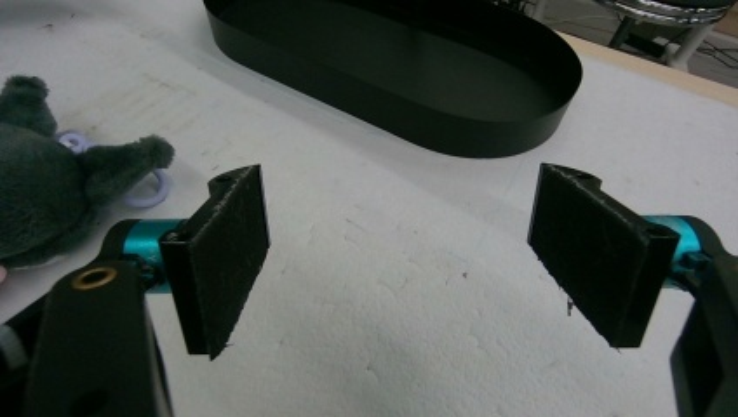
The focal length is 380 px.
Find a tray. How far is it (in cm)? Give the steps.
Position in the image: (449, 70)
Edges: (274, 79), (580, 79)
Span in the image = 580 − 274 = 306 px
Physical span ≈ 21.1 cm
Depth = focal length × physical span / span in the image = 380 × 21.1 / 306 = 26.2 cm
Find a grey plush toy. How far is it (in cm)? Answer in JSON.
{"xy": [60, 183], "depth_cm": 15.4}
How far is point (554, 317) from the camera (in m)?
0.169
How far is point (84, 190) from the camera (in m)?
0.163
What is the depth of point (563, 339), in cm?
16.3
